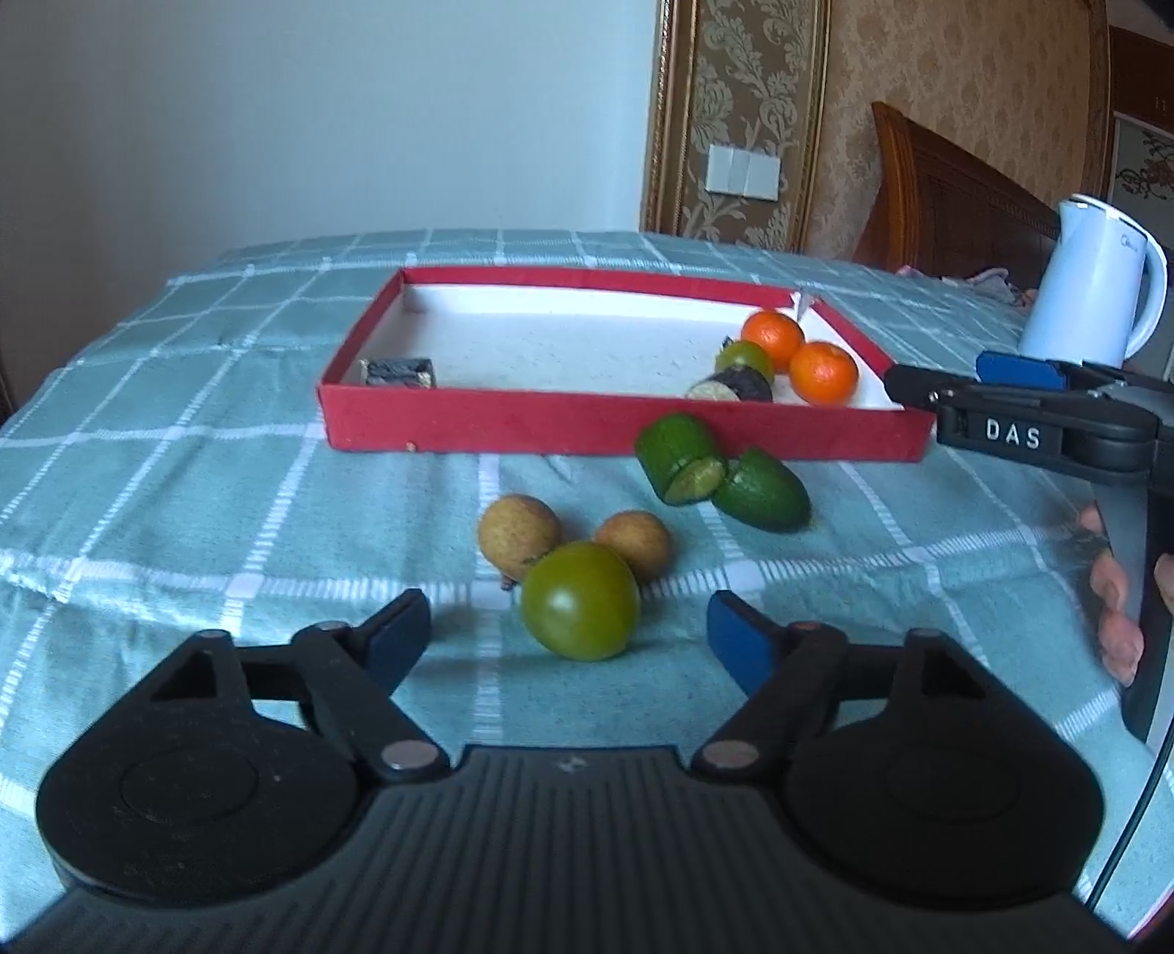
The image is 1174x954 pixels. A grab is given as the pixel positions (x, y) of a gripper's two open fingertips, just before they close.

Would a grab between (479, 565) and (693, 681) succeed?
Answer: No

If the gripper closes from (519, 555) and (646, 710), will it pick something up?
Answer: No

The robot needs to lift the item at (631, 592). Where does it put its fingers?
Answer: [[451, 613], [703, 623]]

